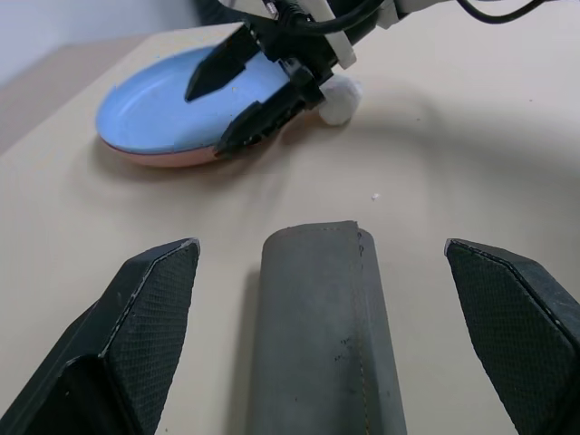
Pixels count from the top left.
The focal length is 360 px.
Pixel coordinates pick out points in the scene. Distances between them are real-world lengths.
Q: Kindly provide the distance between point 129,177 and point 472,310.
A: About 10.9 inches, straight-line.
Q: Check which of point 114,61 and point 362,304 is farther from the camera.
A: Point 114,61 is more distant.
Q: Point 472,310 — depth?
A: Estimated at 3.5 inches.
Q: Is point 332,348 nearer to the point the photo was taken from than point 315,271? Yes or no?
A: Yes
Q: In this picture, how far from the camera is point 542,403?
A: Somewhere near 2.5 inches.
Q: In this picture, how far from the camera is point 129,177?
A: 11.6 inches from the camera.
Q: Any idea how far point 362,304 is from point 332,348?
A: That's roughly 0.9 inches.
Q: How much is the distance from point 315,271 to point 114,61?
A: About 21.1 inches, straight-line.
